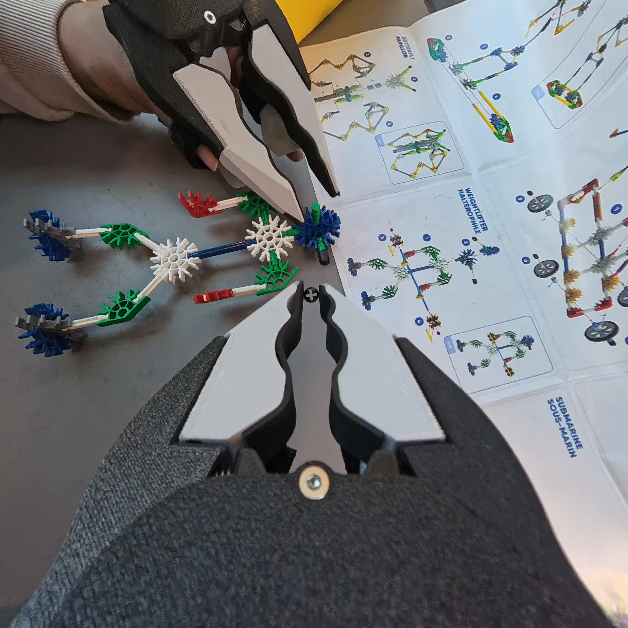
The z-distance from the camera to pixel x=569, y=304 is 207 millimetres.
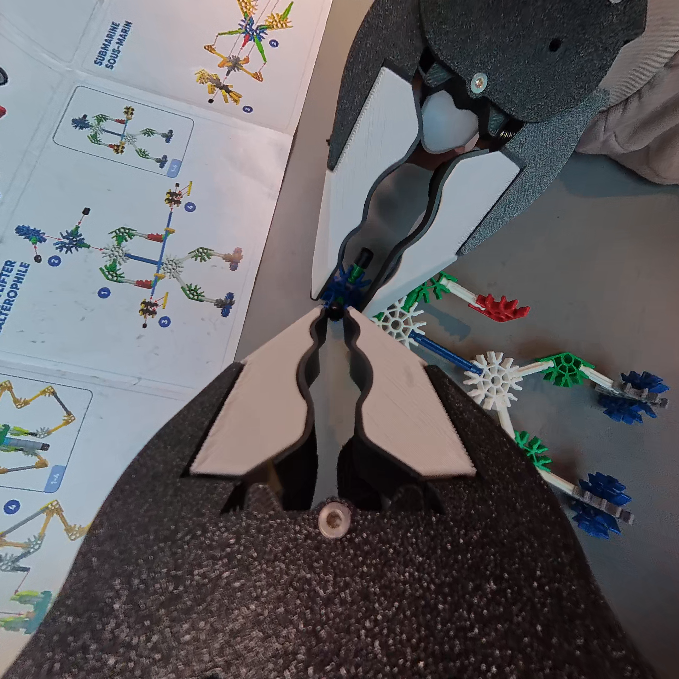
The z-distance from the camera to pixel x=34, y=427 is 154 millimetres.
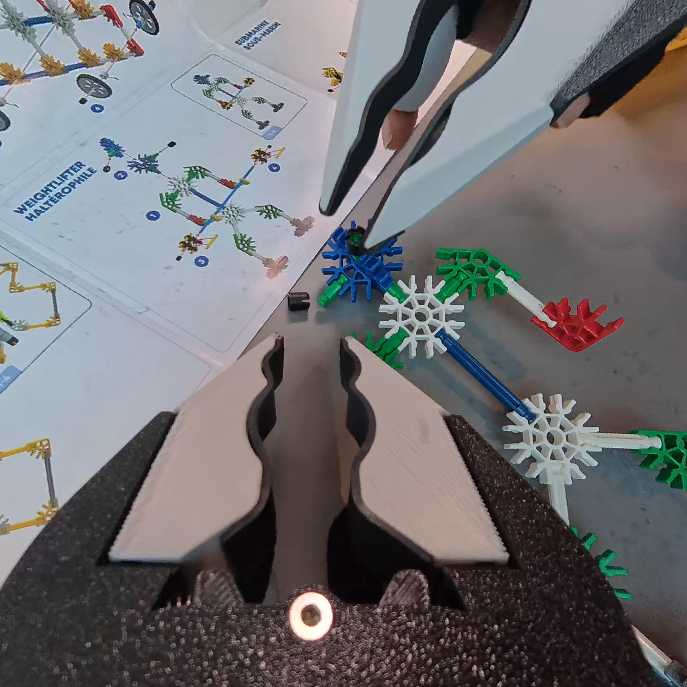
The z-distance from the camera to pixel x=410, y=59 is 125 millimetres.
